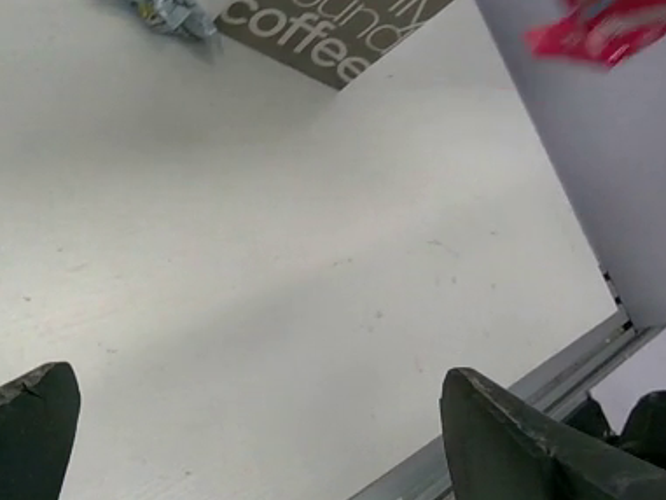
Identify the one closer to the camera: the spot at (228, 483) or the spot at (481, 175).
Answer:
spot at (228, 483)
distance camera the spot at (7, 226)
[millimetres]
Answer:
386
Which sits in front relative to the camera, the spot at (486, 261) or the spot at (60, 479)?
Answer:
spot at (60, 479)
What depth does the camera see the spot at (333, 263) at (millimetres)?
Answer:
530
